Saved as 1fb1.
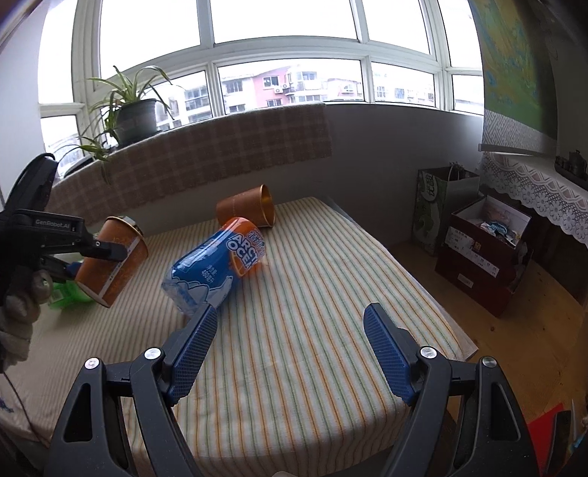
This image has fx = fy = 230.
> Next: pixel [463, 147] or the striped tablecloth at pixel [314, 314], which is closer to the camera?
the striped tablecloth at pixel [314, 314]
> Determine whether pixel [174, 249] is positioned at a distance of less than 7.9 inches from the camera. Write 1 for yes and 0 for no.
0
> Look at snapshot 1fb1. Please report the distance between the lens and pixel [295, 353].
7 inches
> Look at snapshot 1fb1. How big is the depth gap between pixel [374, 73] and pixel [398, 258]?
18 inches
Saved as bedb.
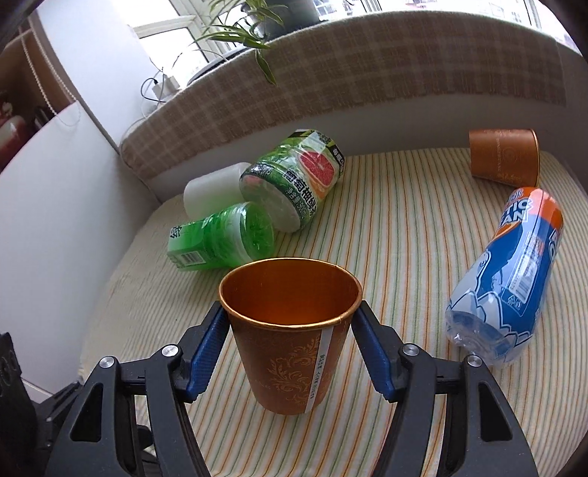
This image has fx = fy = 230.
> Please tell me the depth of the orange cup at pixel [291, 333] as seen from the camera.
3 inches
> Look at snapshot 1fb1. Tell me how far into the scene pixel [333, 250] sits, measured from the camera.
12 inches
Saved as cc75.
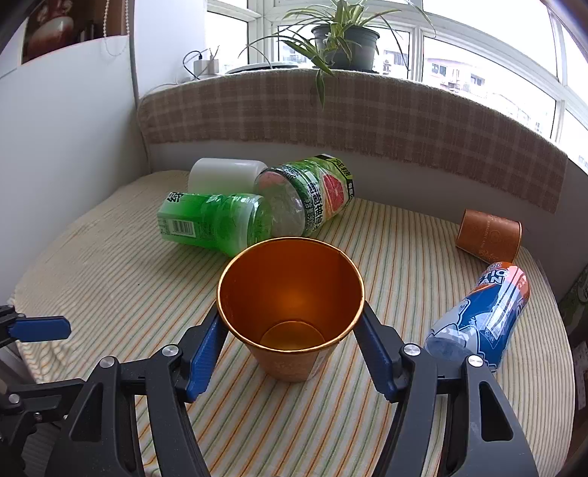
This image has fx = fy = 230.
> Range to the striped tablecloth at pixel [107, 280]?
8 inches
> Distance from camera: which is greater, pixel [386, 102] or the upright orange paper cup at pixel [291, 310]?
pixel [386, 102]
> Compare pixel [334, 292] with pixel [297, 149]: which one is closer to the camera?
pixel [334, 292]
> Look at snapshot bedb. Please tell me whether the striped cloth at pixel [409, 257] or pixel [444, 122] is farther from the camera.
pixel [444, 122]
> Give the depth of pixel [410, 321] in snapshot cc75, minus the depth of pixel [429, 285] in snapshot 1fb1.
-14 inches
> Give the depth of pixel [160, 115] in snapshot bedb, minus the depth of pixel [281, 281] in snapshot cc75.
8 inches
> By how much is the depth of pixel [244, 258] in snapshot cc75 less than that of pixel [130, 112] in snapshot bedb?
13 inches
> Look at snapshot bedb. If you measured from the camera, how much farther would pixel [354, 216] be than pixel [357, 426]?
5 inches
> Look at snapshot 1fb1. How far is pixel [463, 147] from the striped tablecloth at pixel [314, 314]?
31 inches
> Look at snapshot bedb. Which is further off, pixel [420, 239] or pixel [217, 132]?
pixel [217, 132]
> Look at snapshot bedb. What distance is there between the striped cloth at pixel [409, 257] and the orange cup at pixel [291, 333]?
6 inches
